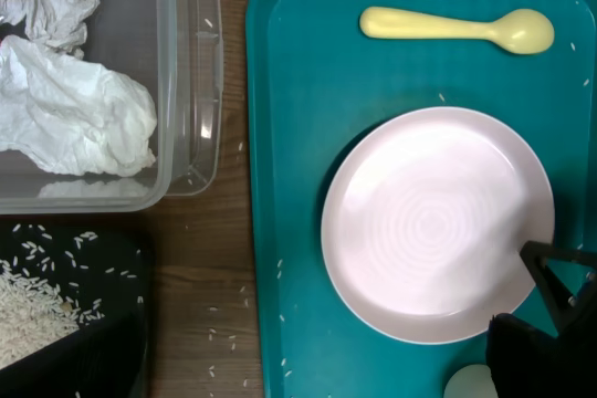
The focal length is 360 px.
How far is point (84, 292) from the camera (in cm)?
27.3
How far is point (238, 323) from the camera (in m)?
0.294
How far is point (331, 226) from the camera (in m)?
0.281
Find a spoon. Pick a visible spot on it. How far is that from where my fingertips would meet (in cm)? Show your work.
Where the fingertips would meet: pixel (313, 327), depth ≈ 9.5 cm
Spoon: pixel (521, 32), depth ≈ 27.7 cm
Forward = object depth - fingertip depth = 27.7 - 9.5 = 18.2 cm
Right of the fingertips ≈ 16.0 cm
Down from the fingertips ≈ -16.4 cm
Total distance = √(forward² + right² + down²) = √(18.2² + 16.0² + (-16.4)²) = 29.3 cm
